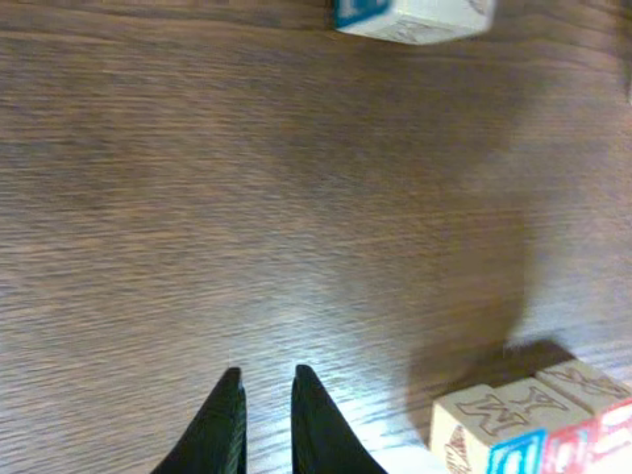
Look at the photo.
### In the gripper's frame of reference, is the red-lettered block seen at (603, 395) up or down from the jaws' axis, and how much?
Down: 7.2 cm

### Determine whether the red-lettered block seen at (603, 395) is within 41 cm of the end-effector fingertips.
Yes

